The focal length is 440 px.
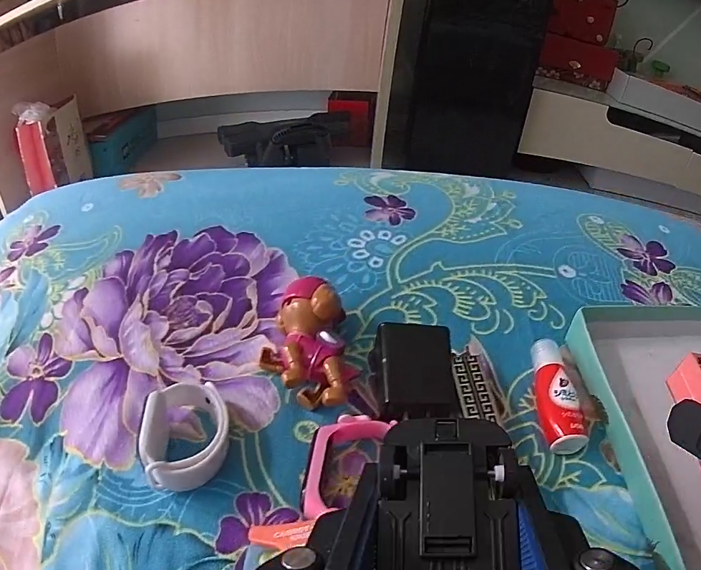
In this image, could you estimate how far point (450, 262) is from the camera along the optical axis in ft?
1.082

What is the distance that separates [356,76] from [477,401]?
1.331 m

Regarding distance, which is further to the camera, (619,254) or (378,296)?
(619,254)

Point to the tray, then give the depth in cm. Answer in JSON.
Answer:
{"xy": [685, 316], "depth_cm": 26.5}

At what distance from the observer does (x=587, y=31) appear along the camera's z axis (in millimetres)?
1152

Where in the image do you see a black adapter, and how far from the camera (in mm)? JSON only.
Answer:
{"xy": [413, 369], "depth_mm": 229}

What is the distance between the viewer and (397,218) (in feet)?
1.207

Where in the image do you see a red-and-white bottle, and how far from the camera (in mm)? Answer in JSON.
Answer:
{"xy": [560, 401], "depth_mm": 217}

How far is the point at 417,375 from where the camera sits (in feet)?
0.743

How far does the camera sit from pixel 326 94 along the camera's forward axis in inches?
58.30

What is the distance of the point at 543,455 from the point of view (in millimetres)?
212

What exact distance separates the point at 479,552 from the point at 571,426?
154mm

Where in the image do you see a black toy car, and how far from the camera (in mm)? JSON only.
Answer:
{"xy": [445, 523], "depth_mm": 86}

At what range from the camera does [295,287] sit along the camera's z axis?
0.261 meters

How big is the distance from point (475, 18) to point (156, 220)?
1.033 m

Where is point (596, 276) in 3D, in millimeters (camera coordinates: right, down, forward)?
(202, -13, 325)

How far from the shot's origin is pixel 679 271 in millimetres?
338

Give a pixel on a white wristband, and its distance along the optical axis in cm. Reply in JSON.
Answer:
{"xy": [184, 437], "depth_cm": 22.3}

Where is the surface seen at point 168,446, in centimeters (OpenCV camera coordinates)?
(-10.5, 8.3, 21.8)

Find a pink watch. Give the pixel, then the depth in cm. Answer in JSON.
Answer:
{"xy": [338, 465], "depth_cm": 21.2}

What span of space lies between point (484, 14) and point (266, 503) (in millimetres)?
1226

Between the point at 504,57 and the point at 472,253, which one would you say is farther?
the point at 504,57
